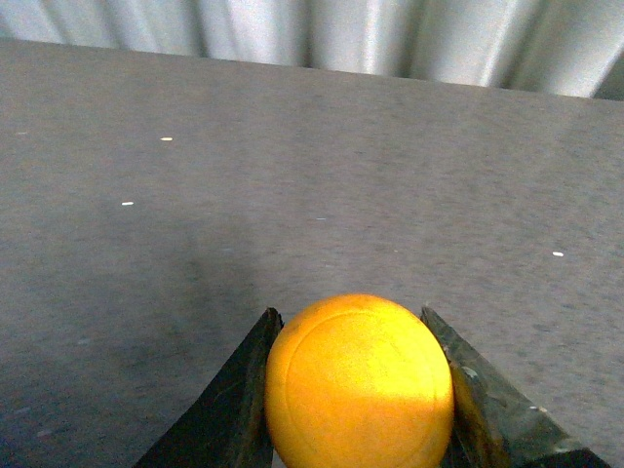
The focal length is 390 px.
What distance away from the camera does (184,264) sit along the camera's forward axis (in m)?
0.292

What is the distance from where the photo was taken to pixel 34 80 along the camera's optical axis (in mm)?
471

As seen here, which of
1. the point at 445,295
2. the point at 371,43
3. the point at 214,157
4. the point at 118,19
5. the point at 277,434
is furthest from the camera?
the point at 118,19

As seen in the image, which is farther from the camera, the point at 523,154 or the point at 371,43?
the point at 371,43

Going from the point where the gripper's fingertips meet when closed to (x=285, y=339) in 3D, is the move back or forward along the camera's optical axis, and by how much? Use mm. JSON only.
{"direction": "back", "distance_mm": 23}

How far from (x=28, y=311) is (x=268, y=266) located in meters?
0.166

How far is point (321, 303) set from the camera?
0.084 metres

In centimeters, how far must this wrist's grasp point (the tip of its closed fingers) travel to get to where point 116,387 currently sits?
19.3

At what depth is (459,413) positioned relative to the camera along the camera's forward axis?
0.070 metres

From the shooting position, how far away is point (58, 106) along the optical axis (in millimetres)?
433

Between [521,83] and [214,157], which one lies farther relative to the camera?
[521,83]

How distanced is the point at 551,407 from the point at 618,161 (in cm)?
29.6

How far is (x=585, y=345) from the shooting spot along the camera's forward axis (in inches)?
10.14

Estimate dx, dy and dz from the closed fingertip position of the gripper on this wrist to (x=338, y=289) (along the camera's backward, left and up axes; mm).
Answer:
(-180, -11, -14)

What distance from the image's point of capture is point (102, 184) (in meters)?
0.349

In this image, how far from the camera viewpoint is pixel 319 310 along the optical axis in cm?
8.1

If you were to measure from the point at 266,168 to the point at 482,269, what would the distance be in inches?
8.21

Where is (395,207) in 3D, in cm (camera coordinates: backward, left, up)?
(-33.9, -7.3, 2.8)

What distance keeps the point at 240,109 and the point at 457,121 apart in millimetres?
244

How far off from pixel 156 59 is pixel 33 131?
18.8 centimetres

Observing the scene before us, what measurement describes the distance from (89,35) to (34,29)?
2.71 inches

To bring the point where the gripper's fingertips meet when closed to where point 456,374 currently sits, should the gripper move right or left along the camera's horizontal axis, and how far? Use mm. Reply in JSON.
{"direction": "right", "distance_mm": 19}

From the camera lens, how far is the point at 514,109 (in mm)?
452

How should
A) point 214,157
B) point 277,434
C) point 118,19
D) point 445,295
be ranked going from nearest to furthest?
point 277,434
point 445,295
point 214,157
point 118,19

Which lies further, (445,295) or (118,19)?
(118,19)

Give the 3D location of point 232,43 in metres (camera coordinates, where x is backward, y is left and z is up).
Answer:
(-0.480, 0.098, 0.244)

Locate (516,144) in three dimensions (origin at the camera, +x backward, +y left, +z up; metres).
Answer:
(-0.407, -0.216, 0.100)
